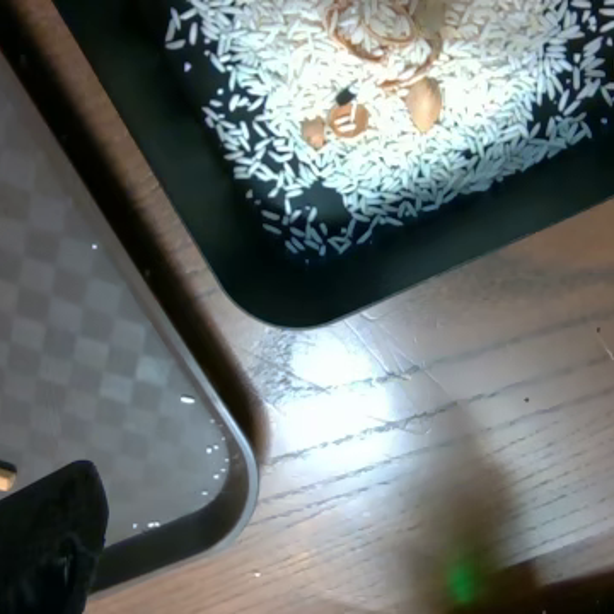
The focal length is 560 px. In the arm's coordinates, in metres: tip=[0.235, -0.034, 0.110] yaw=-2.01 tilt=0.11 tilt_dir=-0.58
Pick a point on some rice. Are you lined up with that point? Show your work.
Rice: at (401, 120)
Spot straight below the gripper: (363, 295)
Offset right in the image ≈ 0.013 m
Offset up in the image ≈ 0.064 m
Image right, in the arm's axes = (cos(yaw), sin(yaw)) = (cos(-2.01), sin(-2.01)) = (-0.425, -0.905)
Image up, in the arm's axes = (-sin(yaw), cos(yaw)) = (0.905, -0.425)
Move = offset right × image right + offset up × image up = 0.013 × (-0.425, -0.905) + 0.064 × (0.905, -0.425) = (0.052, -0.039) m
Target = tip + move = (0.235, -0.034) + (0.052, -0.039) = (0.287, -0.073) m
Length of the move = √(0.052² + (-0.039)²) = 0.065 m
Lined up (within 0.02 m)? 0.065 ≥ 0.02, so no
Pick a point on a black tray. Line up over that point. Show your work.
Black tray: at (389, 292)
Spot straight below the gripper: (363, 295)
Offset right in the image ≈ 0.008 m
Offset up in the image ≈ 0.014 m
Image right, in the arm's axes = (cos(yaw), sin(yaw)) = (cos(-2.01), sin(-2.01)) = (-0.425, -0.905)
Image up, in the arm's axes = (-sin(yaw), cos(yaw)) = (0.905, -0.425)
Move = offset right × image right + offset up × image up = 0.008 × (-0.425, -0.905) + 0.014 × (0.905, -0.425) = (0.009, -0.013) m
Target = tip + move = (0.235, -0.034) + (0.009, -0.013) = (0.244, -0.047) m
Length of the move = √(0.009² + (-0.013)²) = 0.016 m
Lined up before the move (within 0.02 m)? 0.016 < 0.02, so yes
